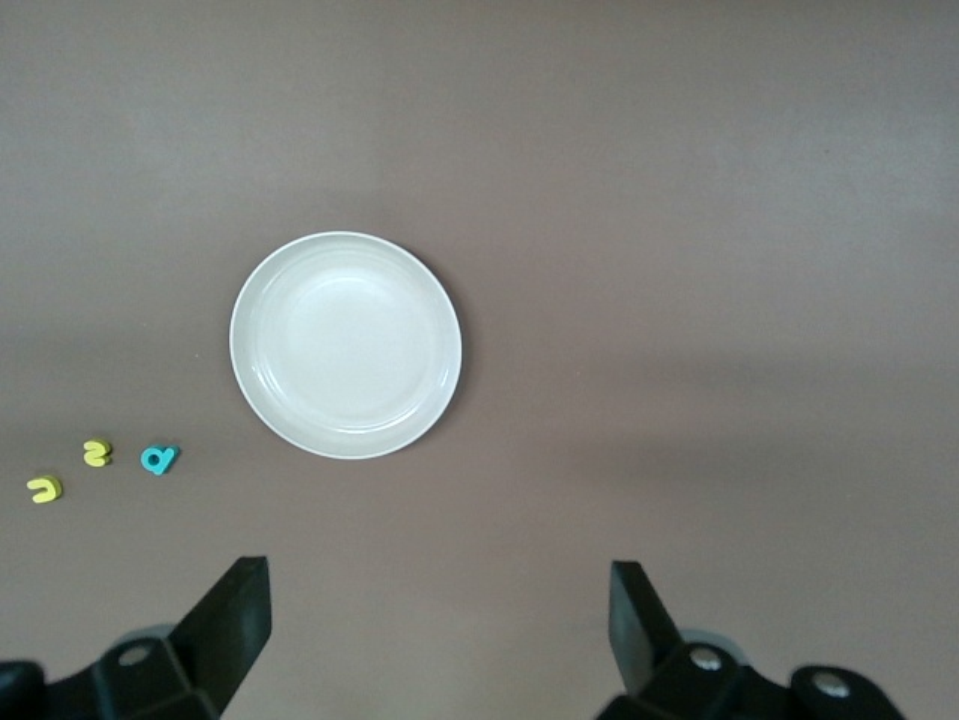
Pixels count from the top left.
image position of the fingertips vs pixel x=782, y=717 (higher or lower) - higher
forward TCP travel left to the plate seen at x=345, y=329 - 35.6cm
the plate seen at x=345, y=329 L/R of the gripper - left
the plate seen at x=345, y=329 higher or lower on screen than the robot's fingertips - higher
